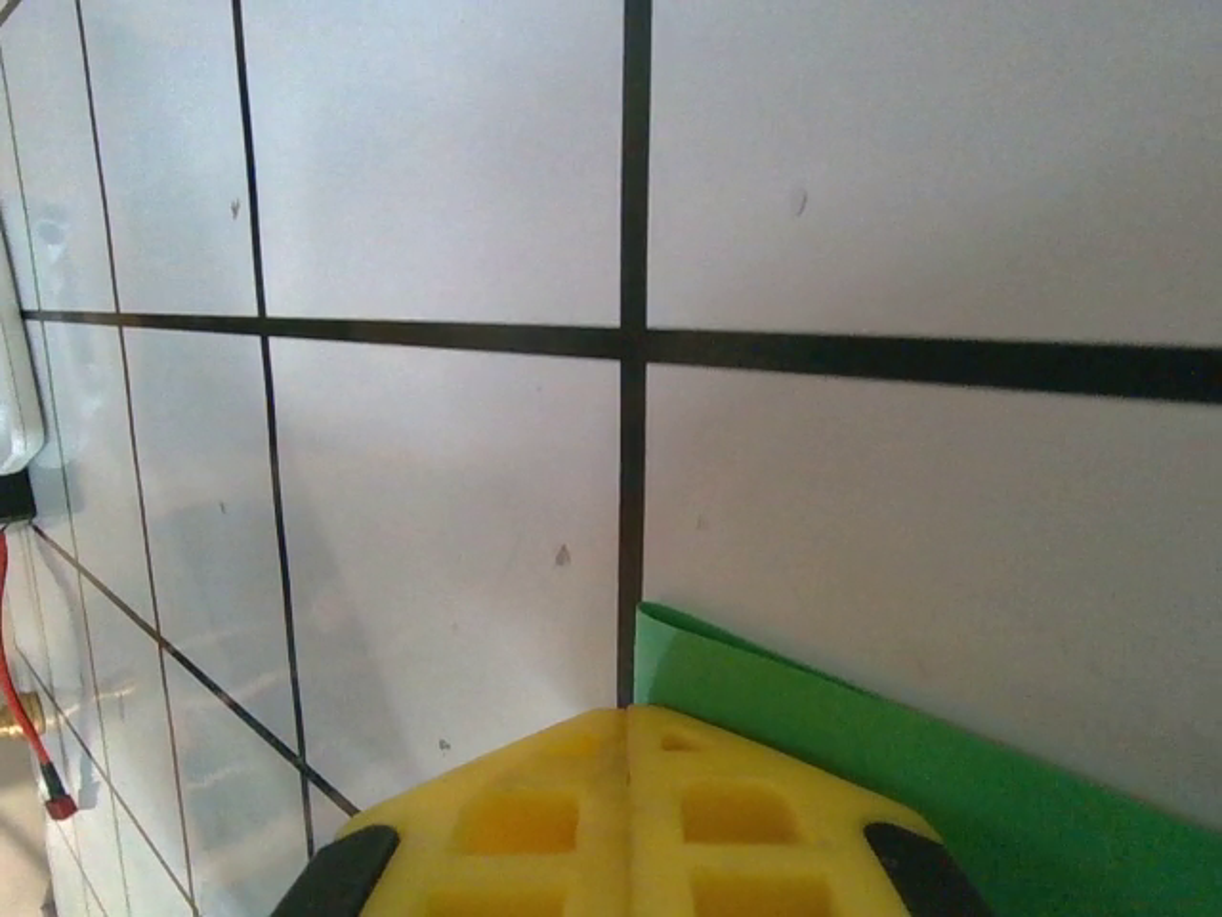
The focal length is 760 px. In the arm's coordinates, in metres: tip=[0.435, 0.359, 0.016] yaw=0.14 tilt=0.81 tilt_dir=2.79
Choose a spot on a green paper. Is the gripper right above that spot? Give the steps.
Green paper: at (1051, 841)
Going straight down, the gripper lands at: (640, 737)
Gap right in the picture ≈ 0.046 m
Gap up in the picture ≈ 0.006 m (measured in the arm's xy plane; from this camera angle, the point appears below the landing spot)
Picture right, in the arm's axes = (cos(yaw), sin(yaw)) = (cos(0.14), sin(0.14)) = (0.990, 0.140)
Picture up, in the arm's axes = (-sin(yaw), cos(yaw)) = (-0.140, 0.990)
Move = gap right · picture right + gap up · picture up = 0.046 · (0.990, 0.140) + 0.006 · (-0.140, 0.990) = (0.045, 0.012) m
New position = tip + move = (0.435, 0.359) + (0.045, 0.012) = (0.480, 0.371) m
Distance to move = √(0.045² + 0.012²) = 0.047 m
Lined up (within 0.02 m)? 0.047 ≥ 0.02, so no
